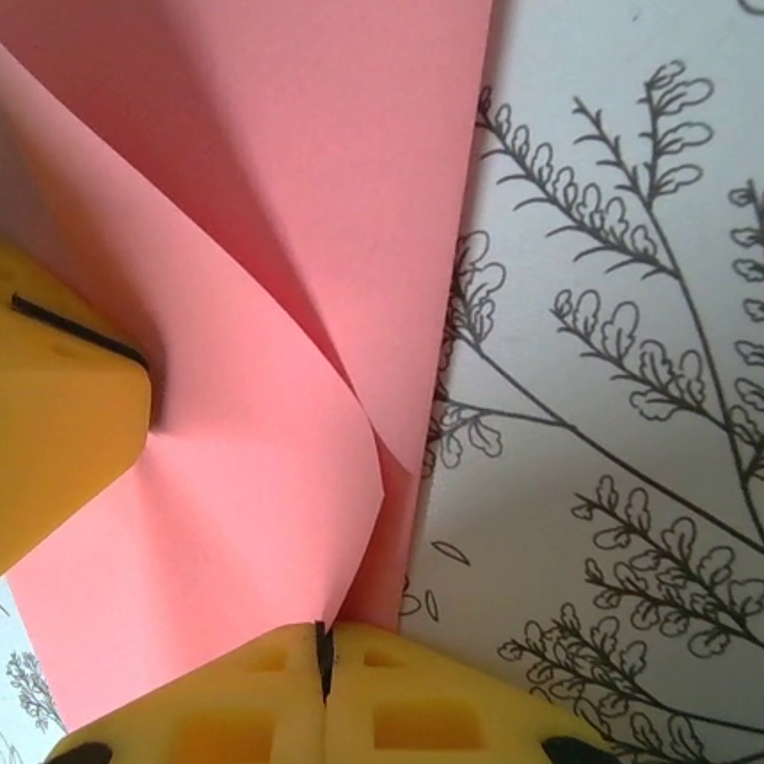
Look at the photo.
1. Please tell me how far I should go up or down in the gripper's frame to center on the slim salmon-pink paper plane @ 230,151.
6.3 cm up
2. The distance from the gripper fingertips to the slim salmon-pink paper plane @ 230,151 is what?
6.8 cm
